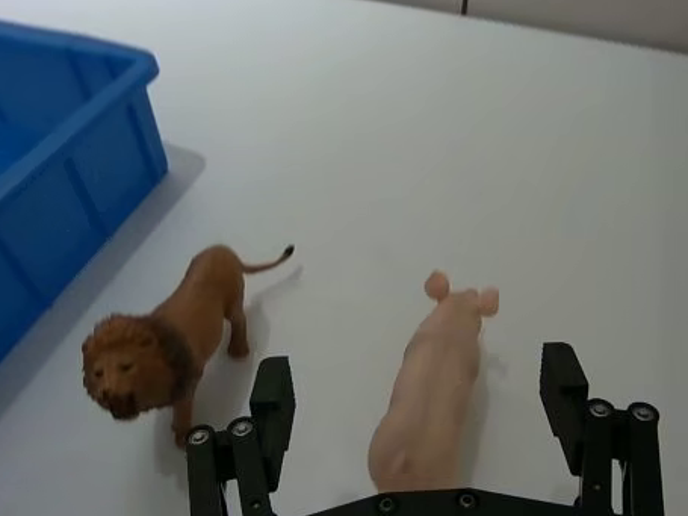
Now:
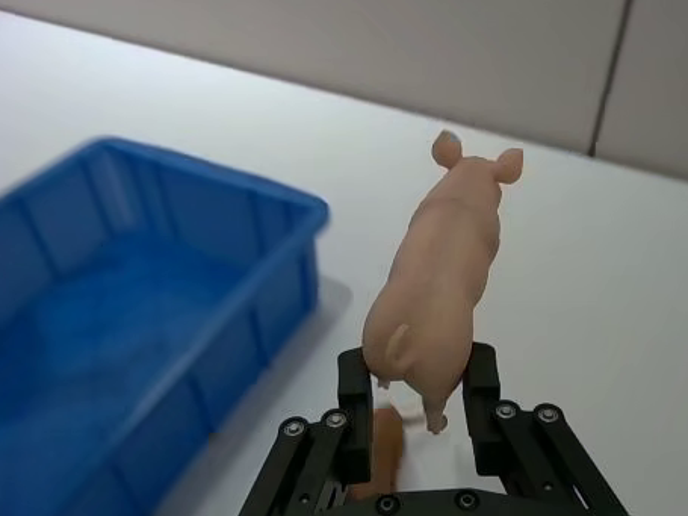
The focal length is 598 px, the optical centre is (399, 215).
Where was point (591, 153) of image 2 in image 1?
[463, 11]
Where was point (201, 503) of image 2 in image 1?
[35, 374]
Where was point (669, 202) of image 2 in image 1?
[537, 51]
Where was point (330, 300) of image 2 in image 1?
[180, 170]
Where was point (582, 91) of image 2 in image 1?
out of view
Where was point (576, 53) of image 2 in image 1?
out of view
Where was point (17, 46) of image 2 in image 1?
out of view
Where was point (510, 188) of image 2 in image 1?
[376, 50]
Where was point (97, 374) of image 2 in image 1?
out of view
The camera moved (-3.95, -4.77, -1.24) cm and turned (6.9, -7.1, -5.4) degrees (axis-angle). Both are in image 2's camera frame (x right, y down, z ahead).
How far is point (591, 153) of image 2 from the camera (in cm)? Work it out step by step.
Same point in image 1: (463, 11)
Lens distortion: small
Without the rotation = (463, 11) rotated by (-6.9, 7.1, 5.4) degrees = (552, 95)
Disparity in y = 95 - 153 = -58 px
Pixels from centre = 95 - 215 = -120 px
Depth = (focal length * move down - pixels from centre * move ahead) / disparity = (598 * (-4.77) - (-120) * (-1.24)) / (-58) = (-2852.46 - 148.8) / (-58) = -3001.26 / (-58) = 51.7 cm
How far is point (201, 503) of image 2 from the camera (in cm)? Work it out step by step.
Same point in image 1: (35, 374)
Lens distortion: small
Without the rotation = (35, 374) rotated by (-6.9, 7.1, 5.4) degrees = (103, 409)
Disparity in x = 103 - 201 = -98 px
Pixels from centre = 103 - 399 = -296 px
Depth = (focal length * move right - pixels from centre * move ahead) / disparity = (598 * (-3.95) - (-296) * (-1.24)) / (-98) = (-2362.1 - 367.04) / (-98) = -2729.14 / (-98) = 27.8 cm
